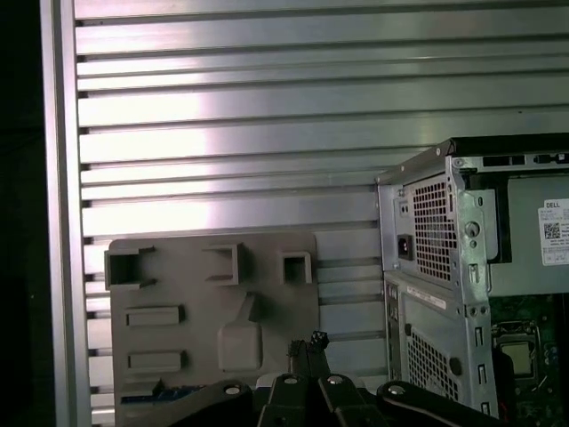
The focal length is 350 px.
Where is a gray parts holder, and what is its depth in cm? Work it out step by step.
Position in the image: (208, 310)
Edge pixels: (112, 333), (318, 324)
Span in the image = √((318 − 112)² + (333 − 324)²) = 206 px
Physical span ≈ 21.6 cm
Depth = focal length × physical span ÷ span in the image = 350 × 21.6 ÷ 206 = 36.7 cm
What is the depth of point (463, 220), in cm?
21.1
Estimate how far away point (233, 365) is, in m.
0.231
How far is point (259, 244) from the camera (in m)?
0.374
